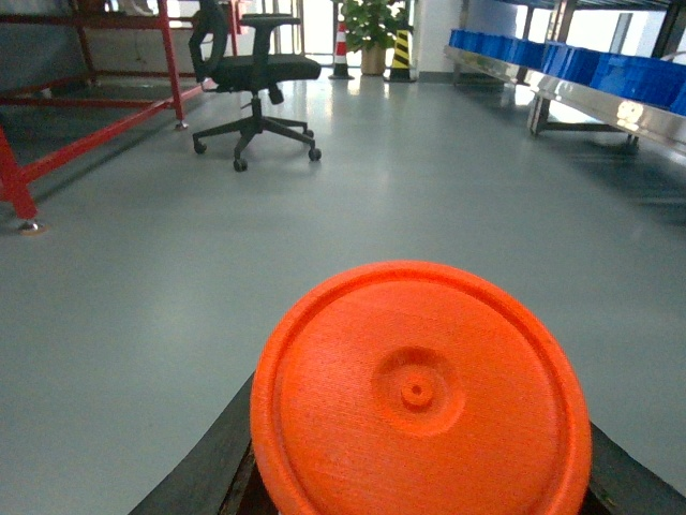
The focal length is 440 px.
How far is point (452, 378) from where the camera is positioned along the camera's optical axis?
6.4 cm

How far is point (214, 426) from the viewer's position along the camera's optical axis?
0.074 m

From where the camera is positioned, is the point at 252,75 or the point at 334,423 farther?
the point at 252,75

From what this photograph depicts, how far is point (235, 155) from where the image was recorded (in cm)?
193.1

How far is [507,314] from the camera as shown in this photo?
2.66 inches

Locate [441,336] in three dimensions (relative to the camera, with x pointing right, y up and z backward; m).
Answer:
(0.014, -0.010, -0.065)

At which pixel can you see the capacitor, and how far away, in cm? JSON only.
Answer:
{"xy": [418, 392], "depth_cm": 6.4}

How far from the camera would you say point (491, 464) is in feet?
0.199

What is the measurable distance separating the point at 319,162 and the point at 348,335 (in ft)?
6.826

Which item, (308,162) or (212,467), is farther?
(308,162)

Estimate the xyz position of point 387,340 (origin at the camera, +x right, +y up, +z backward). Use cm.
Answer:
(0.6, -1.1, -6.5)

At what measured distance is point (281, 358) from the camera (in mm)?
65

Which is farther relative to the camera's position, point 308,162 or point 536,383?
point 308,162

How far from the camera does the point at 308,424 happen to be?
2.43 inches

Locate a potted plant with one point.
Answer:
(373, 21)

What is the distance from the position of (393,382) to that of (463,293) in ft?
0.059

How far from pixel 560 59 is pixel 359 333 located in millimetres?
2477

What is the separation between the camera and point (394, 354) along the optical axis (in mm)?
65
